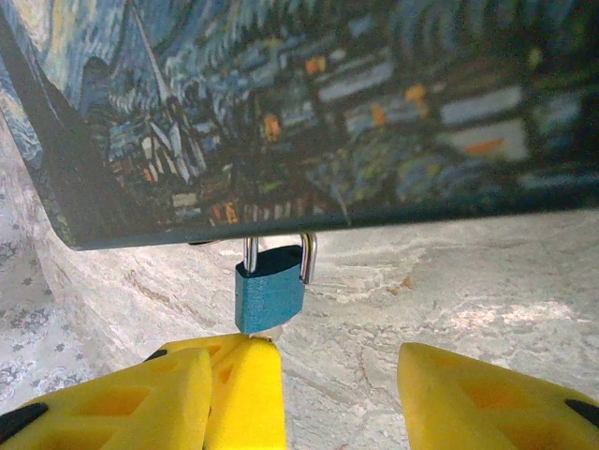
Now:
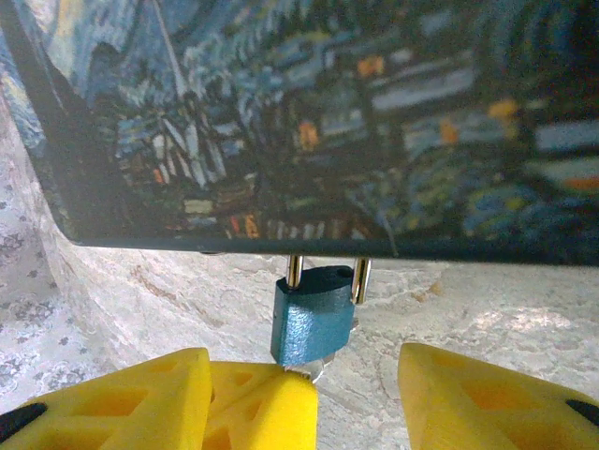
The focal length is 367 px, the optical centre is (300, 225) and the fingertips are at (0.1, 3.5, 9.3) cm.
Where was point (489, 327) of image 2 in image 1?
[456, 316]
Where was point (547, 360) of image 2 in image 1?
[508, 344]
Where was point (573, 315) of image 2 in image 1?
[527, 302]
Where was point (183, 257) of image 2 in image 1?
[175, 260]
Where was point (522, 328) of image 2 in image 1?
[485, 316]
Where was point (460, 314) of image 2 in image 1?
[430, 305]
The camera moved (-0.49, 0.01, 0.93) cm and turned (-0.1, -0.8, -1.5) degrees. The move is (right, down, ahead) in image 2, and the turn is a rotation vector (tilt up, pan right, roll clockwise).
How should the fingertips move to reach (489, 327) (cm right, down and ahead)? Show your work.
Match in image 1: (456, 316)
Lens distortion: small
Without the rotation = (456, 316) rotated by (0.1, 0.8, 1.5) degrees = (460, 320)
Disparity in x = 460 - 489 = -29 px
Pixels from centre = 460 - 300 = 160 px
Depth = (focal length · move right - pixels from centre · move ahead) / disparity = (367 · (-0.49) - 160 · 0.93) / (-29) = (-179.83 - 148.8) / (-29) = -328.63 / (-29) = 11.3 cm
Right of the camera = (x - centre x) · depth / focal length = (489 - 300) · 11.3 / 367 = 5.8 cm
Down from the camera = (y - centre y) · depth / focal length = (327 - 225) · 11.3 / 367 = 3.1 cm
Offset = (right, down, depth) - fingertips = (5.8, 3.1, 11.3) - (0.1, 3.5, 9.3) = (5.7, -0.4, 2.0) cm
Between the fingers? no
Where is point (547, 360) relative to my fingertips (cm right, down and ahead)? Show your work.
Match in image 1: (508, 344)
Lens distortion: small
Without the rotation = (508, 344) rotated by (0.1, 0.8, 1.5) degrees = (511, 350)
Disparity in x = 511 - 547 = -36 px
Pixels from centre = 511 - 300 = 211 px
Depth = (focal length · move right - pixels from centre · move ahead) / disparity = (367 · (-0.49) - 211 · 0.93) / (-36) = (-179.83 - 196.23) / (-36) = -376.06 / (-36) = 10.4 cm
Right of the camera = (x - centre x) · depth / focal length = (547 - 300) · 10.4 / 367 = 7.0 cm
Down from the camera = (y - centre y) · depth / focal length = (360 - 225) · 10.4 / 367 = 3.8 cm
Offset = (right, down, depth) - fingertips = (7.0, 3.8, 10.4) - (0.1, 3.5, 9.3) = (6.9, 0.3, 1.1) cm
Between the fingers? no
